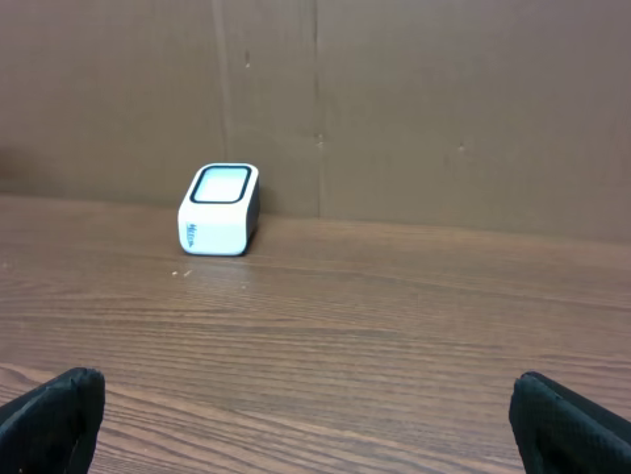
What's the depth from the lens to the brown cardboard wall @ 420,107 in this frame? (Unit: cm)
Approximately 55.6 cm.

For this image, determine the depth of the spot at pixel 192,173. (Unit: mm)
Approximately 690 mm.

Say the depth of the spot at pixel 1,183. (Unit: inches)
Approximately 32.4 in.

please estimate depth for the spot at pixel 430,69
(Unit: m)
Approximately 0.533 m.

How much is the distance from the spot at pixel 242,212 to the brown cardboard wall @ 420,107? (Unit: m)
Approximately 0.267 m.

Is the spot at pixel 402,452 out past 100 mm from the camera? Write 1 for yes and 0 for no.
1

